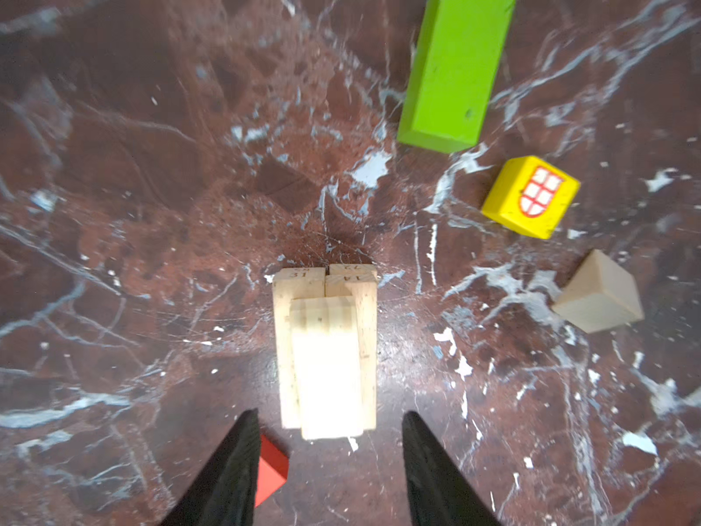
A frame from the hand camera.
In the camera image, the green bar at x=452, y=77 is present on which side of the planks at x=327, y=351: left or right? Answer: right
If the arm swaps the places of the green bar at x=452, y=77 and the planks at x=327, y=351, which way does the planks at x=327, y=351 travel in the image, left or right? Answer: right
